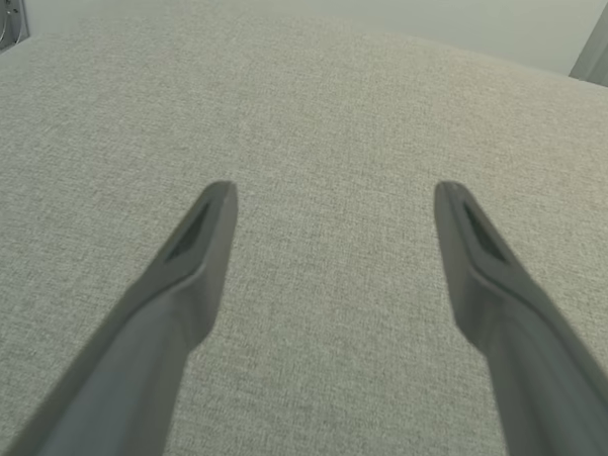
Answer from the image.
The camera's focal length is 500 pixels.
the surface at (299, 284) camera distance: 0.235 m.
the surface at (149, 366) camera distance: 0.070 m.
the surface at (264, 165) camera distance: 0.284 m.
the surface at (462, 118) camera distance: 0.354 m.
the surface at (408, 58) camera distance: 0.426 m.
